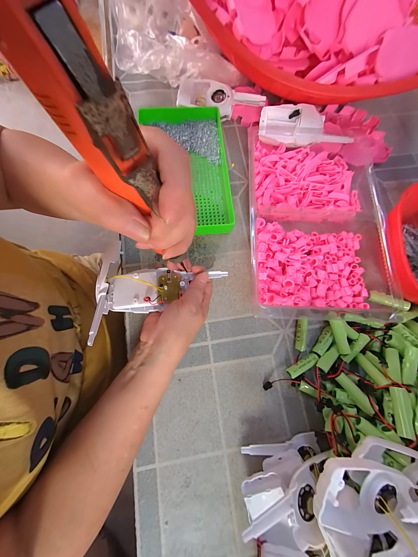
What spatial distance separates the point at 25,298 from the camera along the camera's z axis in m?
0.19

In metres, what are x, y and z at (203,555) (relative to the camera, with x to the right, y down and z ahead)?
(-0.006, 0.330, 0.233)

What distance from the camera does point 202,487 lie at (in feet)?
0.82

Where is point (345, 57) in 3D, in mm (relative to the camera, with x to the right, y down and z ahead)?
(216, -349, 309)

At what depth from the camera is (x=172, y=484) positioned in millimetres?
251

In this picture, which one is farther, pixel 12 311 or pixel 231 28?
pixel 231 28

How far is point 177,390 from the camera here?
0.912 feet

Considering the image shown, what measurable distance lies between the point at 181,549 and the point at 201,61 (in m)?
0.72

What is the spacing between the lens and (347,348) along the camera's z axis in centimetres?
27.5

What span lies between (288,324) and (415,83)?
40.0 centimetres

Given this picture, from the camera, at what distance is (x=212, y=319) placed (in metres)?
0.31

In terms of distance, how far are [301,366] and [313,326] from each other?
0.07m

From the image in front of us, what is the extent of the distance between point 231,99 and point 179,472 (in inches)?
23.87

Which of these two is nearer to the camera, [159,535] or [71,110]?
[71,110]

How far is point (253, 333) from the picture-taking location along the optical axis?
30.3 centimetres

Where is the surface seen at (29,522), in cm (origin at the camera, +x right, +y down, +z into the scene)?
(-17.2, 23.4, 18.7)

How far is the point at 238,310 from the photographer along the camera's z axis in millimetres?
310

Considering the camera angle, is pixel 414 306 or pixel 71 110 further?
pixel 414 306

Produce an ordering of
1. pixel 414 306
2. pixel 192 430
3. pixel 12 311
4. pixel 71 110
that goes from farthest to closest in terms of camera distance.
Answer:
1. pixel 414 306
2. pixel 192 430
3. pixel 12 311
4. pixel 71 110

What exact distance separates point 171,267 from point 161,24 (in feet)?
1.95

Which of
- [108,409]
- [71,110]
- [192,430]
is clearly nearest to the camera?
[71,110]

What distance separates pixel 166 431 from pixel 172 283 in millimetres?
200

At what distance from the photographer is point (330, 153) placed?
0.37m
